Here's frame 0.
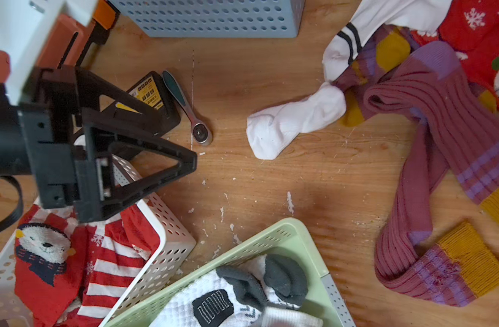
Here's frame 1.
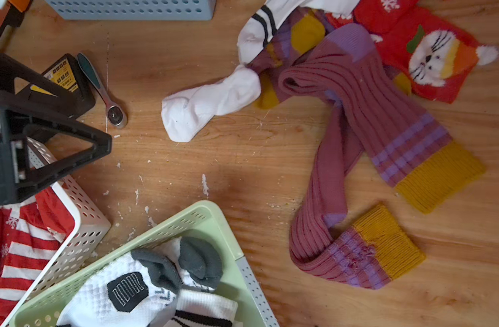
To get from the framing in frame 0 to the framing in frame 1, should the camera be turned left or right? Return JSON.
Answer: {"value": "right"}
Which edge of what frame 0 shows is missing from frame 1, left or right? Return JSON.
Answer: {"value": "left"}
